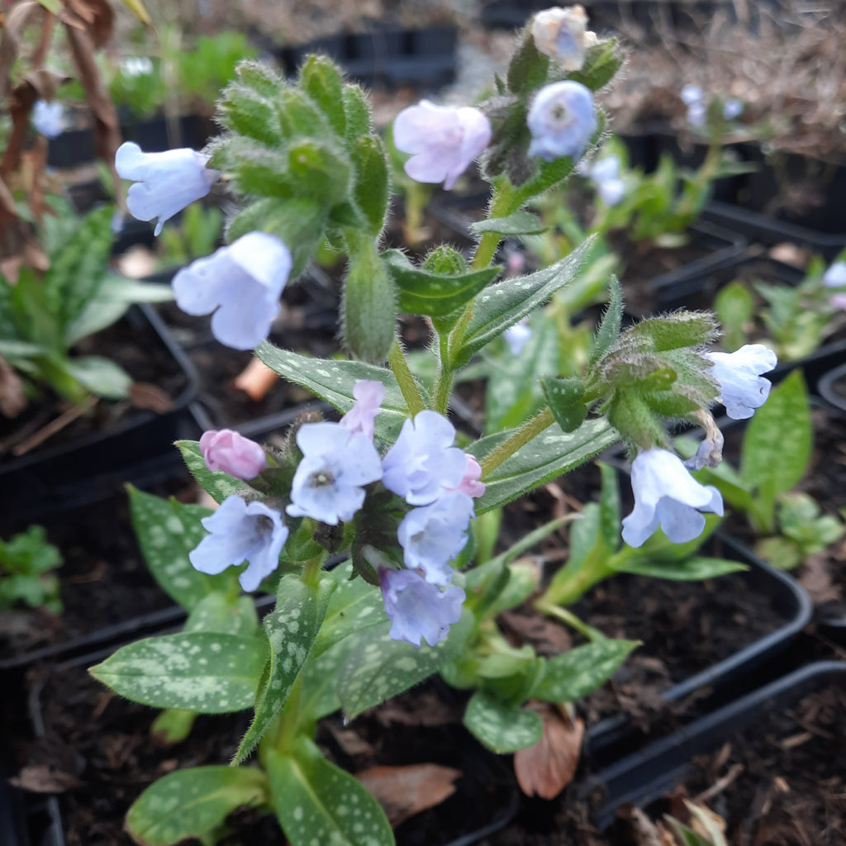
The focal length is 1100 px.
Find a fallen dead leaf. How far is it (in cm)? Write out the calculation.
Pixel: (409, 787)
Opposite edges: (368, 790), (454, 784)
Size in the image = √((454 − 368)² + (790 − 784)²) = 86 px
Actual size ≈ 2.3 cm
Distance from the camera = focal length × actual size ÷ size in the image = 1100 × 2.3 ÷ 86 = 29.4 cm
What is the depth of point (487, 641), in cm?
31.7
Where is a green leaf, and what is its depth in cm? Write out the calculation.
Pixel: (286, 649)
Opposite edges: (239, 763), (323, 577)
Size in the image = √((323 − 239)² + (763 − 577)²) = 204 px
Actual size ≈ 4.2 cm
Distance from the camera = focal length × actual size ÷ size in the image = 1100 × 4.2 ÷ 204 = 22.6 cm
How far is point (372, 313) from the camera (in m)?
0.22
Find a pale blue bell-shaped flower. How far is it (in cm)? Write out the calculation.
Pixel: (237, 287)
Opposite edges: (189, 314), (284, 244)
Size in the image = √((284 − 189)² + (314 − 244)²) = 118 px
Actual size ≈ 2.1 cm
Distance from the camera = focal length × actual size ÷ size in the image = 1100 × 2.1 ÷ 118 = 19.6 cm
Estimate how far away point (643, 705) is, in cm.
32.5
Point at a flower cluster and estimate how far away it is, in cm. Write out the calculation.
Pixel: (344, 496)
Opposite edges: (207, 466), (468, 522)
Size in the image = √((468 − 207)² + (522 − 466)²) = 267 px
Actual size ≈ 5.1 cm
Distance from the camera = focal length × actual size ÷ size in the image = 1100 × 5.1 ÷ 267 = 21.0 cm
